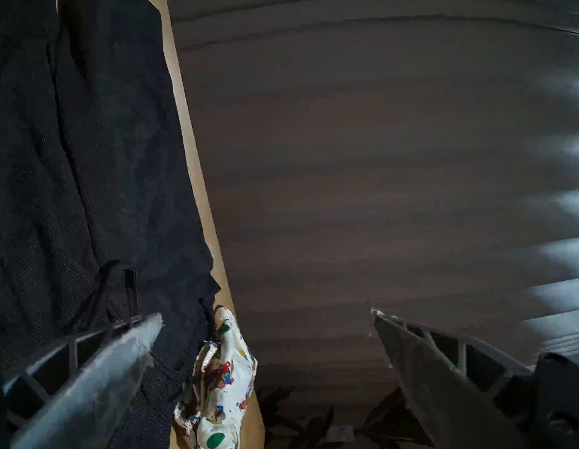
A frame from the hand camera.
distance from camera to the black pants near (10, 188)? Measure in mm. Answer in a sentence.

The black pants near (10, 188) has a depth from the camera of 161 mm.

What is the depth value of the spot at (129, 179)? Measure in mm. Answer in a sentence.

The z-distance from the camera to the spot at (129, 179) is 292 mm.

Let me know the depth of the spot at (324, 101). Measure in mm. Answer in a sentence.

The spot at (324, 101) appears at a camera distance of 971 mm.

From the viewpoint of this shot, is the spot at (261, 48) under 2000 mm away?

yes

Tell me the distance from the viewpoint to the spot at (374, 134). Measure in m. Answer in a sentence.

In camera coordinates, the spot at (374, 134) has a depth of 1.017 m.

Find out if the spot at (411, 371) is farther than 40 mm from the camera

yes

